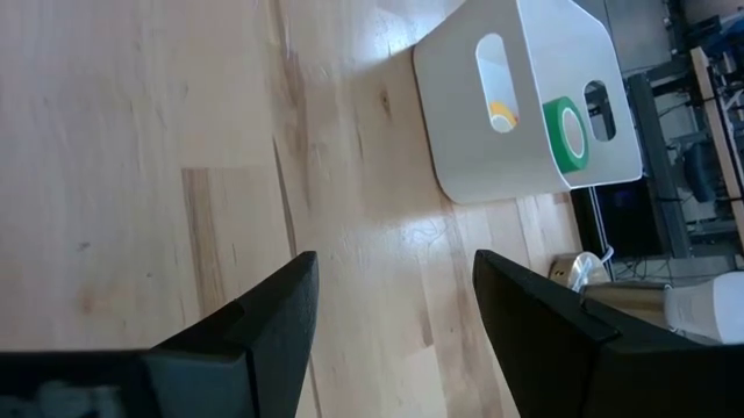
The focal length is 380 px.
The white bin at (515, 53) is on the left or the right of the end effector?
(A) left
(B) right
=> (B)
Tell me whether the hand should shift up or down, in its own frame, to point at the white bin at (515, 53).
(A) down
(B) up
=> (B)
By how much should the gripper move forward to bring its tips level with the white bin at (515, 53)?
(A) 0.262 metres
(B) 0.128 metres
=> (B)
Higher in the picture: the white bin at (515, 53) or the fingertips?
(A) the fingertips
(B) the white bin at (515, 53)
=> (B)
